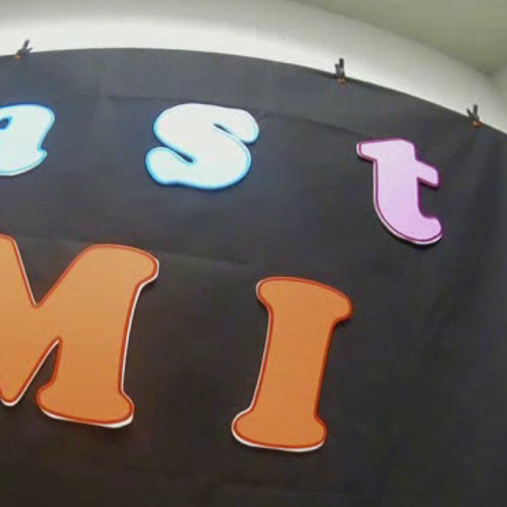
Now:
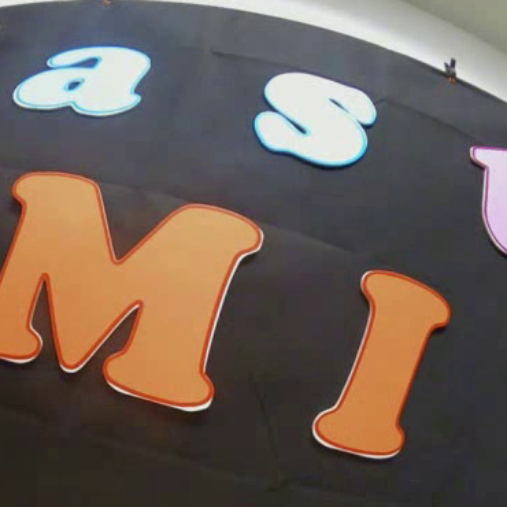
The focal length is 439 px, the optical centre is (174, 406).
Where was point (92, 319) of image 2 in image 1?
[22, 358]
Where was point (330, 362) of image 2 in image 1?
[239, 368]
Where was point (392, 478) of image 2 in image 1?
[322, 468]
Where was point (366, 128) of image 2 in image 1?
[249, 146]
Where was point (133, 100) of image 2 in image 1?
[40, 156]
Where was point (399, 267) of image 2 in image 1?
[292, 271]
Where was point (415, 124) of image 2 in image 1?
[300, 131]
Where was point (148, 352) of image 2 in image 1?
[72, 380]
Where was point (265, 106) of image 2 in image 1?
[155, 142]
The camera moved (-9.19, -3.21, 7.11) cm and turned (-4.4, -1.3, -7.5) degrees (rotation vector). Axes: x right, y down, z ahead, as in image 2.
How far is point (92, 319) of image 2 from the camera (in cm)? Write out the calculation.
Same point in image 1: (22, 358)
Lens distortion: too large to triangulate
Depth by eye ≈ 54.6 cm
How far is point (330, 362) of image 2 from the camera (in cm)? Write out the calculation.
Same point in image 1: (239, 368)
Lens distortion: too large to triangulate
Depth by eye ≈ 56.9 cm
